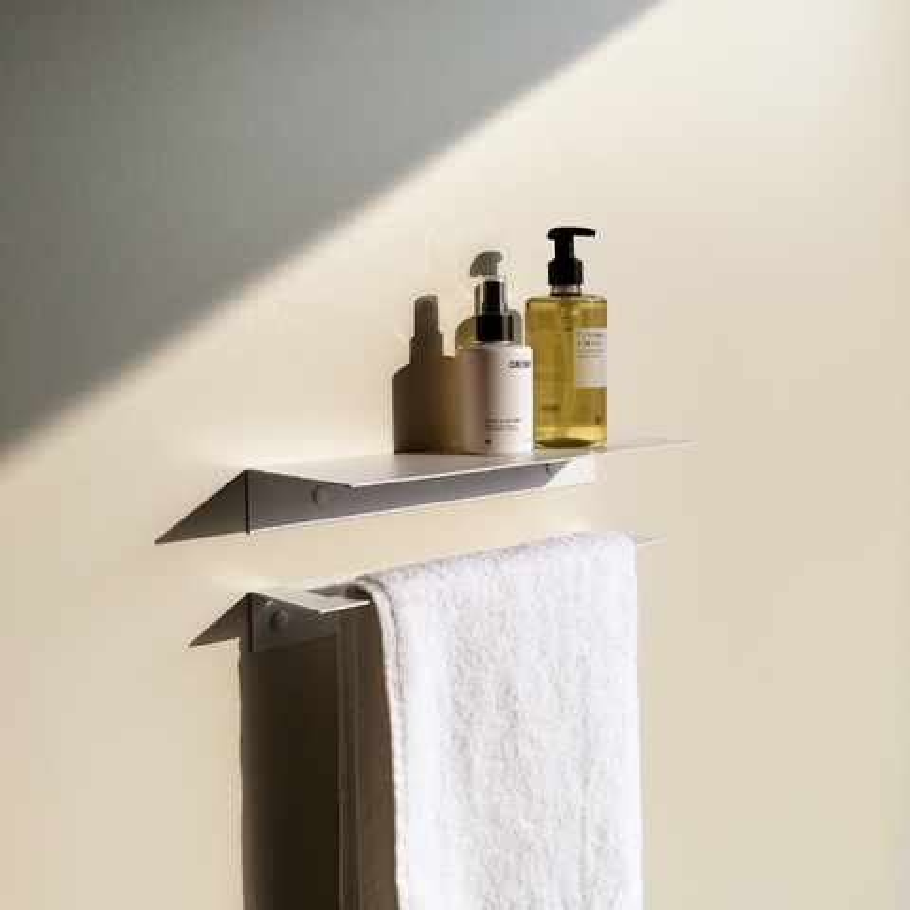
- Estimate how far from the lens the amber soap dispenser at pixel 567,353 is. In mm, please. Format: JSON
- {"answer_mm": 1415}
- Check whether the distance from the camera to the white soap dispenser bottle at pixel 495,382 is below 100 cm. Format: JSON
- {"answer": false}
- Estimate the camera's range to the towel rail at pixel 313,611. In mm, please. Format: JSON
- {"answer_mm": 1261}
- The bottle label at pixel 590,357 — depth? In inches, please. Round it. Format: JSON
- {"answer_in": 56}
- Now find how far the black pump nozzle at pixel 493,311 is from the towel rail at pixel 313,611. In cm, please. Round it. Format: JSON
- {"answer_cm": 30}
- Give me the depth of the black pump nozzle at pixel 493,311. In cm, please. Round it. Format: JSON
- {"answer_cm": 136}
